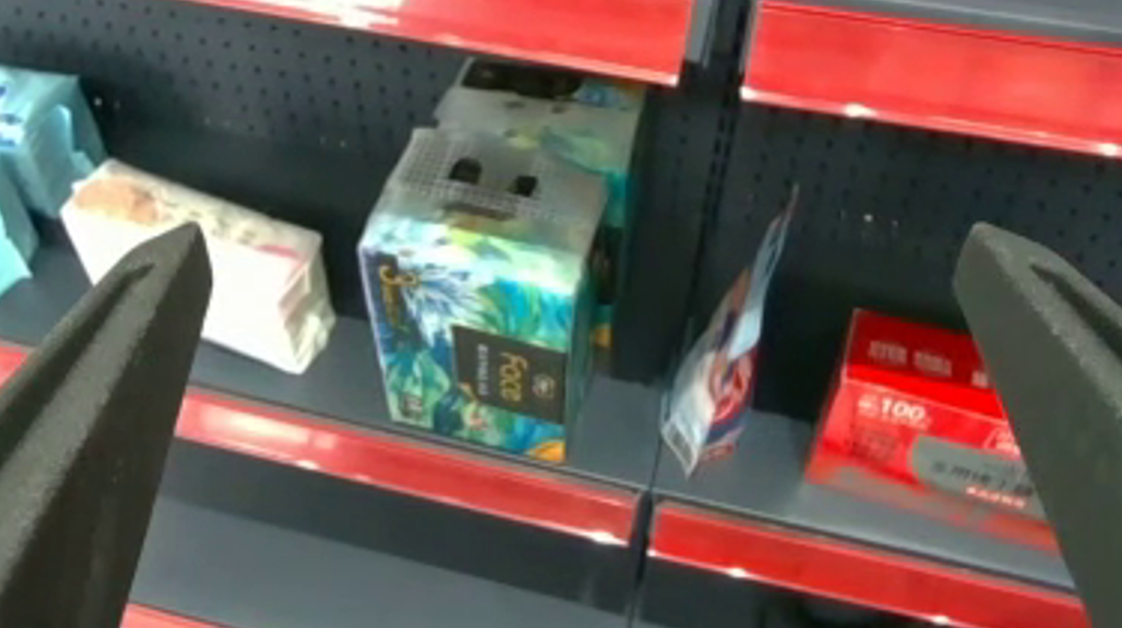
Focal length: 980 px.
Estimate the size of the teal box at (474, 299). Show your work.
Actual span ≈ 20.7 cm
Edge pixels: (463, 439), (489, 135)
Span in the image = √((489 − 463)² + (439 − 135)²) = 305 px
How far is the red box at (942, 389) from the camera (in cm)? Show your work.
Actual span ≈ 10.3 cm
Edge pixels: (926, 488), (952, 334)
Span in the image = √((952 − 926)² + (488 − 334)²) = 156 px
Depth = focal length × actual span ÷ span in the image = 980 × 10.3 ÷ 156 = 64.7 cm
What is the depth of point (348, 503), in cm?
110.2
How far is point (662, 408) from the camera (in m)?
0.708
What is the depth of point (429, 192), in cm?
58.8
